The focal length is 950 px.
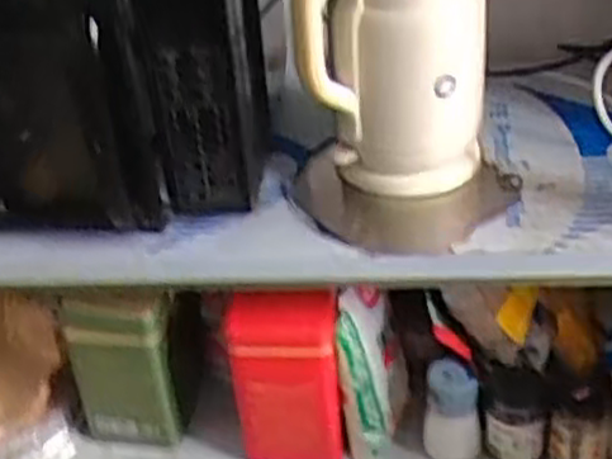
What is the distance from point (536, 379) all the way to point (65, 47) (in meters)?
0.621

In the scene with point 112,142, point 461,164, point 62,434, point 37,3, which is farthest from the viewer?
point 62,434

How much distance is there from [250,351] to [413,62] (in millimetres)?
328

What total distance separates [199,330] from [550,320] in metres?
0.400

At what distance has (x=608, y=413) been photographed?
3.256 ft

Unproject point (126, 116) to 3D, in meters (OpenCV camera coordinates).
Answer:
(-0.158, -0.100, 0.830)

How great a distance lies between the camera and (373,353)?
42.14 inches

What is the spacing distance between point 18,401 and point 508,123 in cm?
63.4

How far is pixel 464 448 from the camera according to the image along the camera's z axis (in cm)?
104.4

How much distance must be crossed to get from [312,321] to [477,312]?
0.209 meters

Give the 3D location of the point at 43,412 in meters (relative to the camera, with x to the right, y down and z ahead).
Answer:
(-0.306, 0.213, 1.092)

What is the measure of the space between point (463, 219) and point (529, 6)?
282 mm

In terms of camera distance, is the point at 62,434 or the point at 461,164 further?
the point at 62,434

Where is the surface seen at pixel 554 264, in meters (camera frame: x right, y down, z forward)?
(0.223, 0.031, 0.868)

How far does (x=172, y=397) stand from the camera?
1076 mm

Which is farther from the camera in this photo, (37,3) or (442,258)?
(442,258)

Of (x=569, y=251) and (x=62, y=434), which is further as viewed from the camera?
(x=62, y=434)

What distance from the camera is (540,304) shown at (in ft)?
3.350

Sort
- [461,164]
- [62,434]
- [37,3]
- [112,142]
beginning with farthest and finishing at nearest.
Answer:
[62,434]
[461,164]
[112,142]
[37,3]

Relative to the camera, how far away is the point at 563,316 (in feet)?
3.365

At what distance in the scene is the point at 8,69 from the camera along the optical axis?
810mm

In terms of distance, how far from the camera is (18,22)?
29.83 inches

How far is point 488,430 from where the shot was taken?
1029 mm
